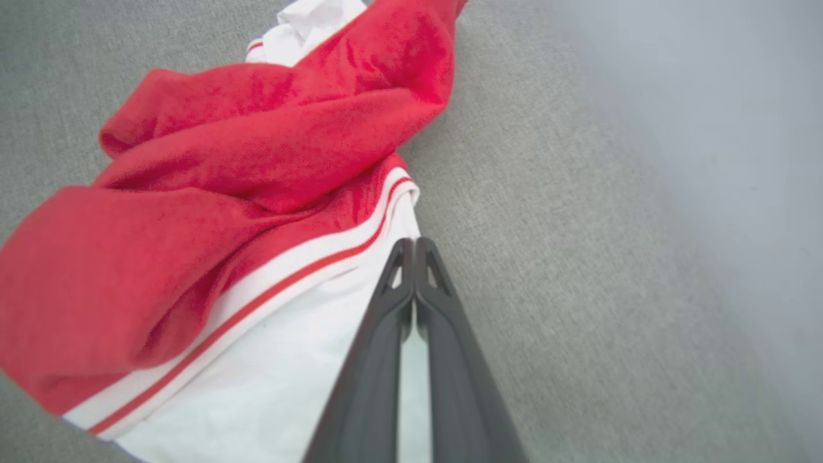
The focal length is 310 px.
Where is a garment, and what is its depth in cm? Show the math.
Pixel: (238, 208)
Edge pixels: (154, 70), (305, 291)
Size in the image = sqrt((305 - 154)^2 + (291 - 70)^2) = 268 px
Physical size ≈ 10.4 cm
Distance = focal length * physical size / size in the image = 310 * 10.4 / 268 = 12.0 cm
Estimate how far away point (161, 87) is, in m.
0.12
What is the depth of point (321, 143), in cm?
12.2
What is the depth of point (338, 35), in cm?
13.4
